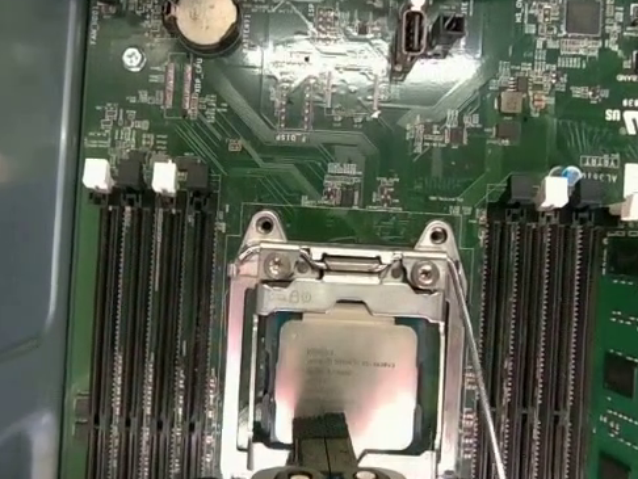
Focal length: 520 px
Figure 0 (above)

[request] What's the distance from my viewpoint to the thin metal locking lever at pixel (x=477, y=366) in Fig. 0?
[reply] About 16.9 centimeters.
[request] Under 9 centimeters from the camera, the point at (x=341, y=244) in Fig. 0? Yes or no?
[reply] No.
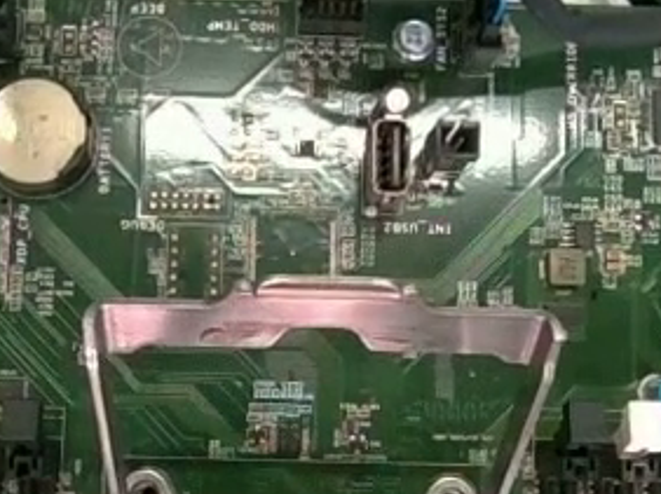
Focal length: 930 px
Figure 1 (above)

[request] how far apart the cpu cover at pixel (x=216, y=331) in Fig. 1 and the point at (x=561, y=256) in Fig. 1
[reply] About 8.3 centimeters.
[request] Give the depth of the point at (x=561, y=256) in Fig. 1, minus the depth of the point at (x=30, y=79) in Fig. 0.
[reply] 3.8 centimeters.
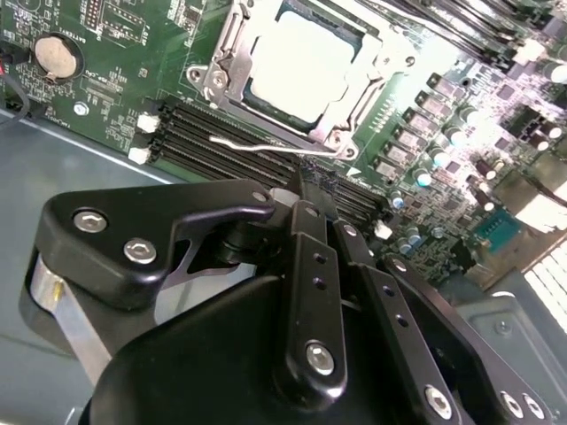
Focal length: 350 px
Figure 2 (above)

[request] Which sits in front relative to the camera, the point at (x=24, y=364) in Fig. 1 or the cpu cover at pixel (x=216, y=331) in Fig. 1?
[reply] The cpu cover at pixel (x=216, y=331) in Fig. 1.
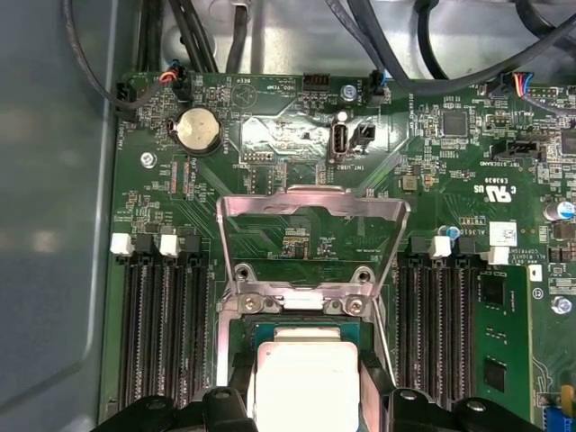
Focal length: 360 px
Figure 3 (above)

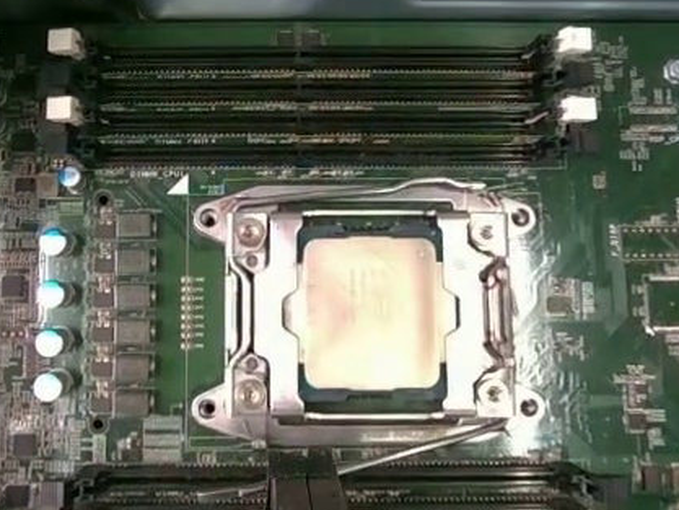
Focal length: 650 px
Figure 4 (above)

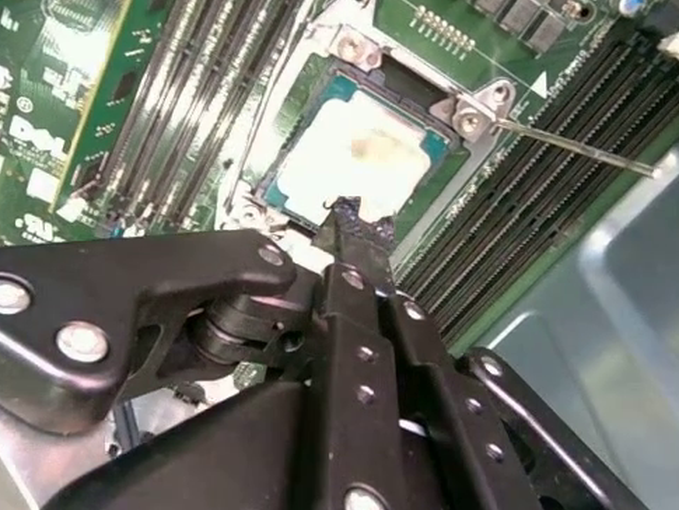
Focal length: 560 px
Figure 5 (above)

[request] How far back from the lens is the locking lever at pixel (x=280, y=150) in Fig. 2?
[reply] About 20.1 centimeters.
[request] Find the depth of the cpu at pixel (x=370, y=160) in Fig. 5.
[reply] About 19.3 centimeters.
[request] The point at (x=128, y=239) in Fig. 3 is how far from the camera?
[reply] About 14.9 centimeters.
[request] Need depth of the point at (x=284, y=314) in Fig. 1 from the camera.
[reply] About 11.6 centimeters.
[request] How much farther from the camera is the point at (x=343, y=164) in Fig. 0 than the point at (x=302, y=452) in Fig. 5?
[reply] 9.8 centimeters.
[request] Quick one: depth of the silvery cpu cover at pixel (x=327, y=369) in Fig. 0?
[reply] About 16.2 centimeters.
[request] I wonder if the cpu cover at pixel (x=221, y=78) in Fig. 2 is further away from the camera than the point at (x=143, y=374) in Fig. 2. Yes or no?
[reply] Yes.
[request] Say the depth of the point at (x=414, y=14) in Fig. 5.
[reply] About 17.7 centimeters.
